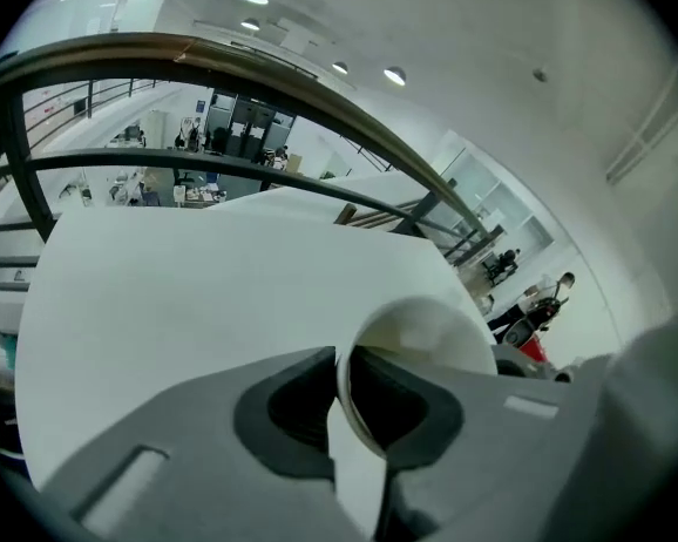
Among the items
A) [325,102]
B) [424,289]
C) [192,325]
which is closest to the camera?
[192,325]

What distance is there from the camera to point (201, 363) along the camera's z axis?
0.15 meters

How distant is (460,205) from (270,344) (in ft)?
3.96

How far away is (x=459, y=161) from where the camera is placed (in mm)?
4051

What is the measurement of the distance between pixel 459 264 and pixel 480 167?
3262 mm

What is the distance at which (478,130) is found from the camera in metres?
2.66

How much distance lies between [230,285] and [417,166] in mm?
633

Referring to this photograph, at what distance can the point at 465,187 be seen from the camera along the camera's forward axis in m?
4.27

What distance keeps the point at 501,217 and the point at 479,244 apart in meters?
2.37

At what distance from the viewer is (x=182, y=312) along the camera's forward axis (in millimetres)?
169

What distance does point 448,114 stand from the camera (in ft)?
9.64

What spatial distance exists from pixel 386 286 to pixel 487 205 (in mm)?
5878

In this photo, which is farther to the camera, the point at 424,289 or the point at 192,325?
the point at 424,289

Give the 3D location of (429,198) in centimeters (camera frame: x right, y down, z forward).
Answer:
(44.3, -35.1, 76.8)

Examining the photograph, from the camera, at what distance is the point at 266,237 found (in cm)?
30.4

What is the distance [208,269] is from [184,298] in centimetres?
5.3

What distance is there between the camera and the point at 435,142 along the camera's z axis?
3.55 meters

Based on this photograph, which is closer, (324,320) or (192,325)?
(192,325)

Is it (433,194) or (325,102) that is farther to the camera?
(433,194)

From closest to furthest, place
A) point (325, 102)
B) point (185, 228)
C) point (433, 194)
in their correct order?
point (185, 228)
point (325, 102)
point (433, 194)

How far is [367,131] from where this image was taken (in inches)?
14.38

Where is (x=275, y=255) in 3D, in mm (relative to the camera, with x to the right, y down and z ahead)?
(-109, -27, 293)

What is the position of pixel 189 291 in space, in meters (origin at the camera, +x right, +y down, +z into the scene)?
(-0.188, 0.027, 0.186)
